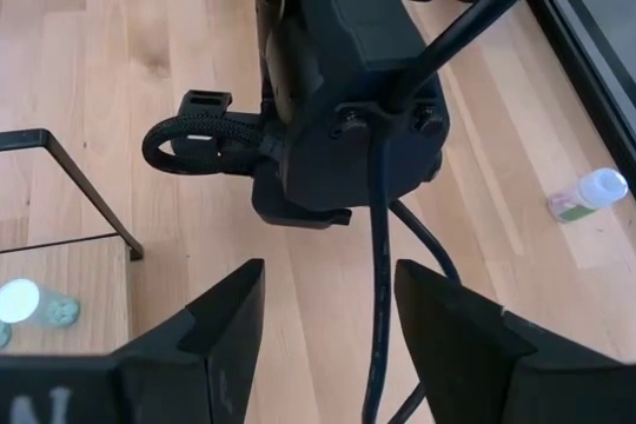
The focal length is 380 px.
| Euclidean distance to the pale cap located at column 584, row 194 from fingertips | 36.7 cm |
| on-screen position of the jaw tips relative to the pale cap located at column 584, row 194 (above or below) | below |
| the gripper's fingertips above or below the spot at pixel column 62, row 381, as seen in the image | above |
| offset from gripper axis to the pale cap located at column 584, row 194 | 26.6 cm to the right and 5.5 cm down |
